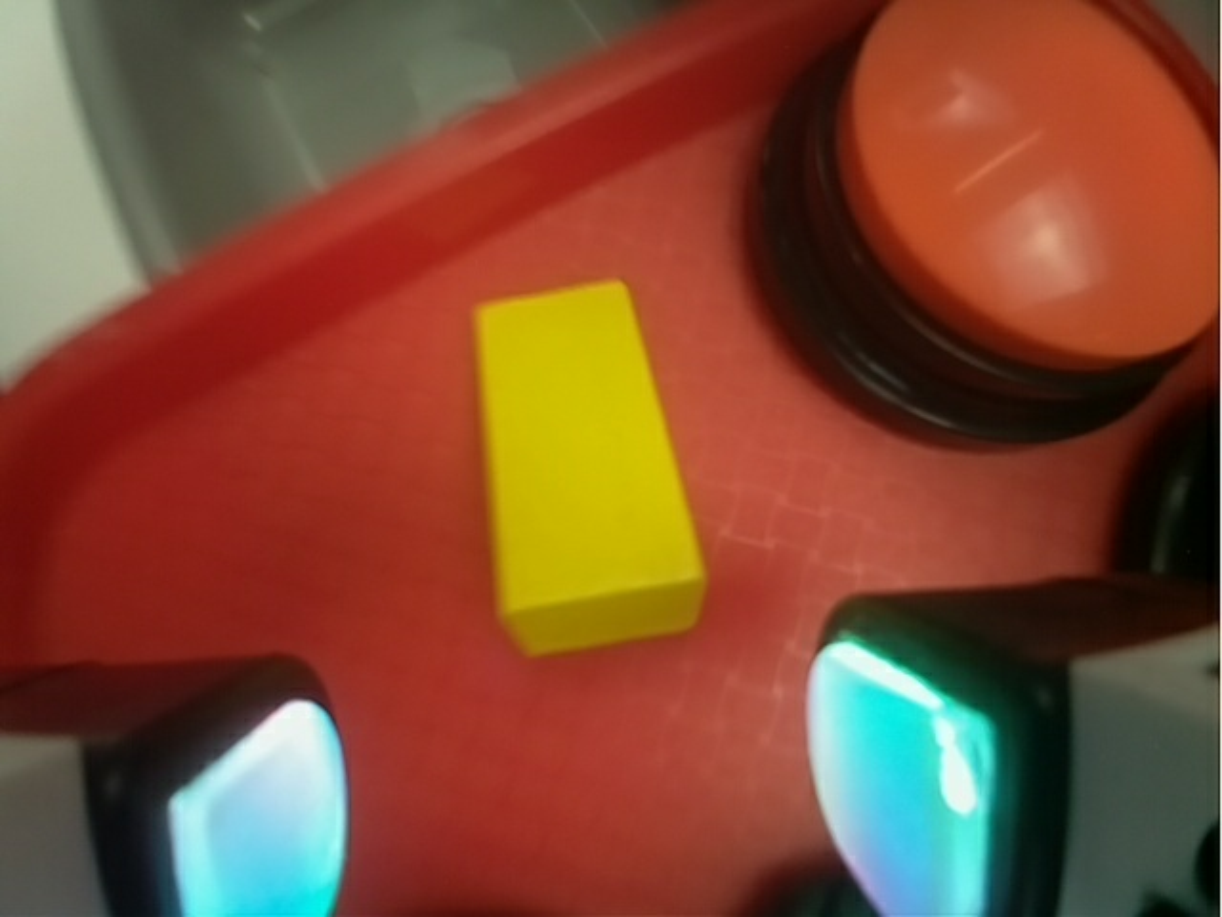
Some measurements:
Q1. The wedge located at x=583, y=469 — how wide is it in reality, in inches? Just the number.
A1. 1.2

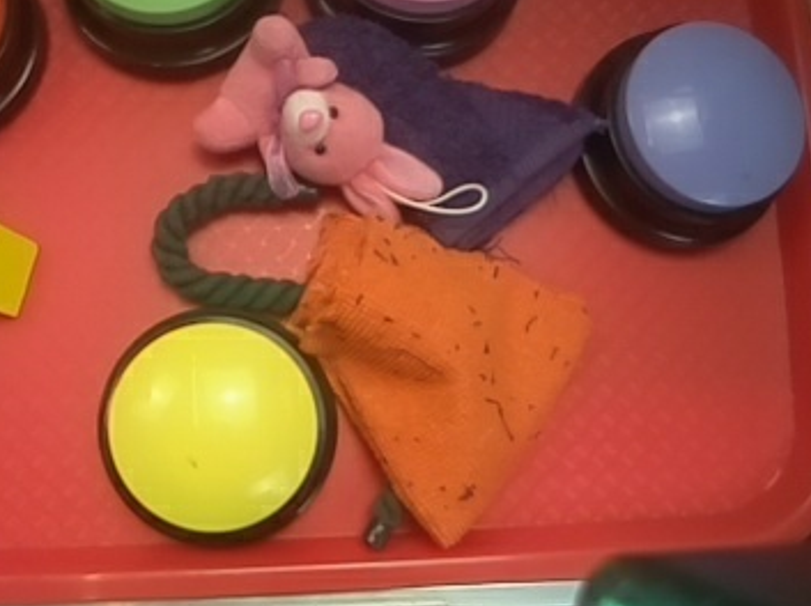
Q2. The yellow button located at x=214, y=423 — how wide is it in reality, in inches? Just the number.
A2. 3.2

